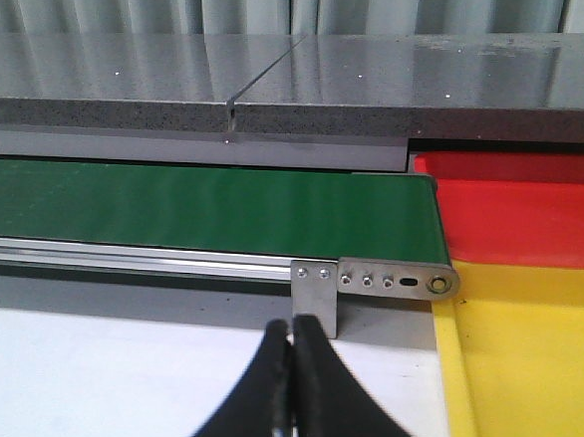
Measured along the approach axis, the fingertips are short of the yellow tray near (x=524, y=330) by 22.0cm.
Laterally, the yellow tray near (x=524, y=330) lies away from the gripper tips by 17.1cm right.
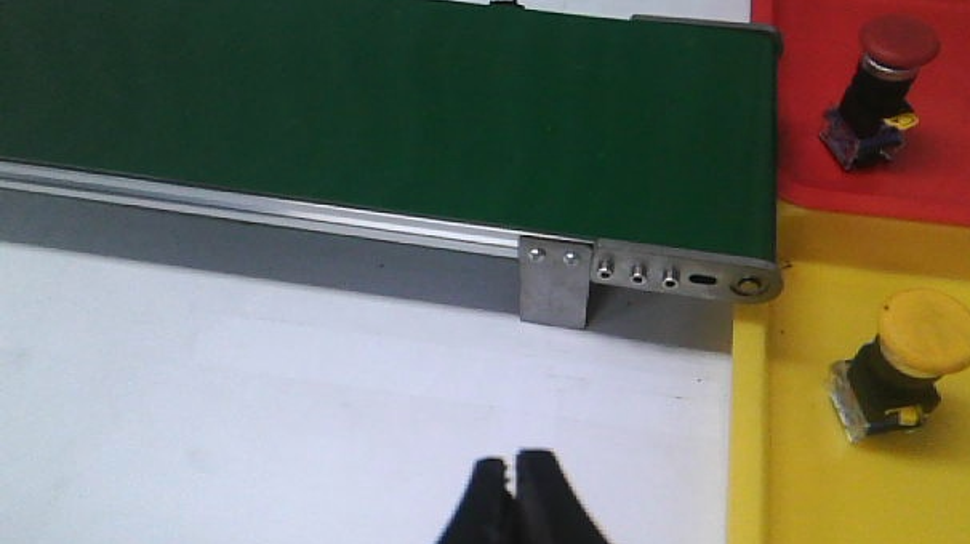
Measured along the approach axis, the fingertips are short of the red button near (x=898, y=40) by 31.8cm.
Laterally, the yellow button near (x=930, y=335) lies away from the gripper tips by 15.7cm right.
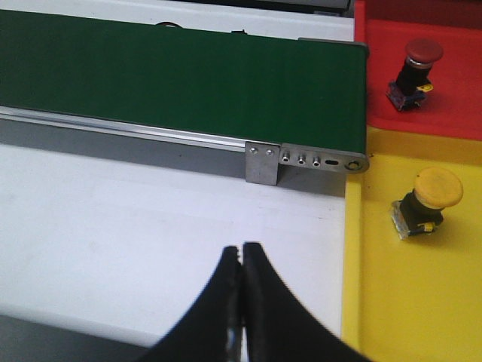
Measured along the approach axis, the fingertips are short of the yellow button near (x=439, y=188) by 18.3cm.
Laterally, the bare long green belt near (x=280, y=101) lies away from the gripper tips by 3.7cm right.
